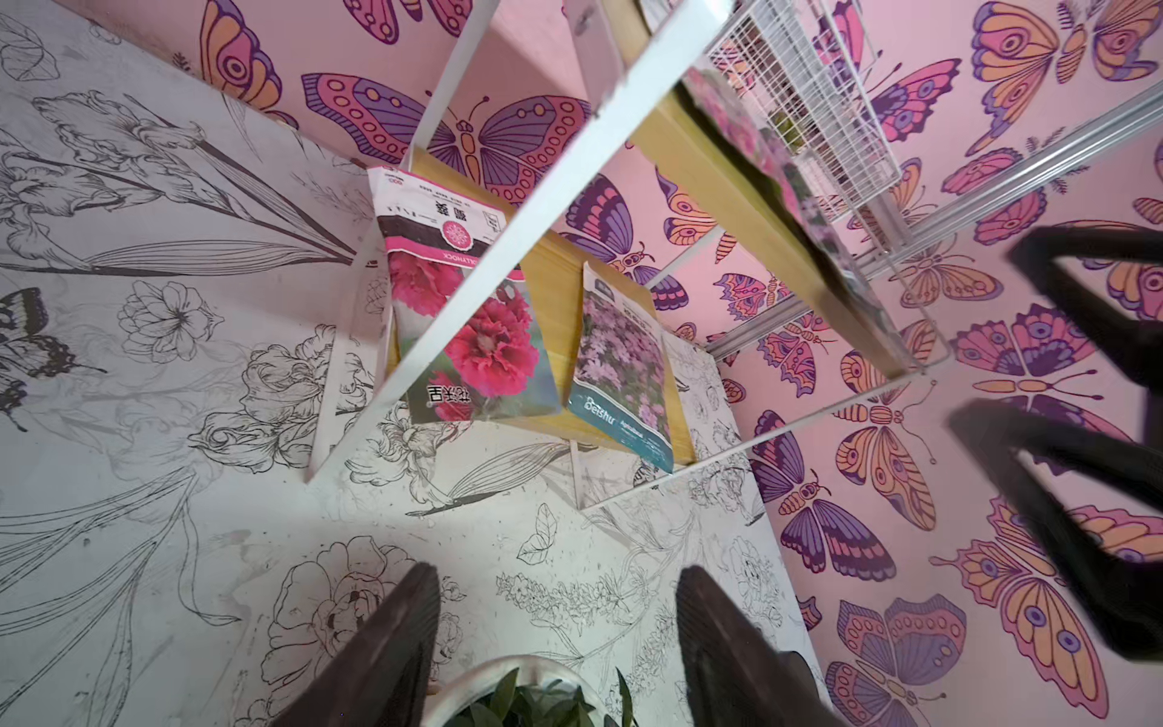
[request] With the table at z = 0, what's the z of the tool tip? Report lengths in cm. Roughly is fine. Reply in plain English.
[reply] The tool tip's height over the table is 27 cm.
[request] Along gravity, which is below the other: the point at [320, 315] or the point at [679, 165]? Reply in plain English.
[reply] The one that's lower is the point at [320, 315].
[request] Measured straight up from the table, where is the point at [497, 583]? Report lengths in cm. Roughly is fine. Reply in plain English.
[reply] Measured up from the table, the point at [497, 583] is at 0 cm.
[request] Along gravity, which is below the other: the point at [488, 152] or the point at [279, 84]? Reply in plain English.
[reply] Of the point at [488, 152] and the point at [279, 84], the point at [279, 84] is lower.
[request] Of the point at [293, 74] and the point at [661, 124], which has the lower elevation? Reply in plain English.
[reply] The one that's lower is the point at [293, 74].
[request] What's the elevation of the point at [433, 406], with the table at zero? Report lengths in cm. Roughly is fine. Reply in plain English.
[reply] Relative to the table, the height of the point at [433, 406] is 17 cm.
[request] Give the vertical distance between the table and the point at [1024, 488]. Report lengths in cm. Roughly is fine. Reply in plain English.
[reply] Relative to the table, the height of the point at [1024, 488] is 35 cm.
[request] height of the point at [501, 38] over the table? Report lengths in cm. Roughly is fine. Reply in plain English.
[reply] Measured up from the table, the point at [501, 38] is at 19 cm.
